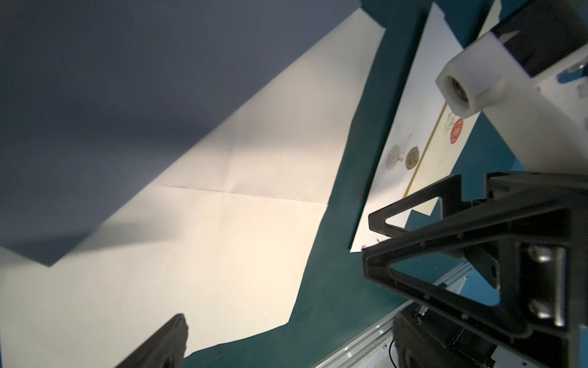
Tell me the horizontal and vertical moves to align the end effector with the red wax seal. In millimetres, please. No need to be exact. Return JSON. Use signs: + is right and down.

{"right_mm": 224, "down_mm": -38}

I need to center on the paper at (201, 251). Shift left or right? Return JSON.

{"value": "left"}

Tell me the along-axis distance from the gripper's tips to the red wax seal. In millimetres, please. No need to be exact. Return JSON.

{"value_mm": 222}

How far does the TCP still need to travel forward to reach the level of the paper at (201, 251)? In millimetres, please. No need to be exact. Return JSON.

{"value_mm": 47}

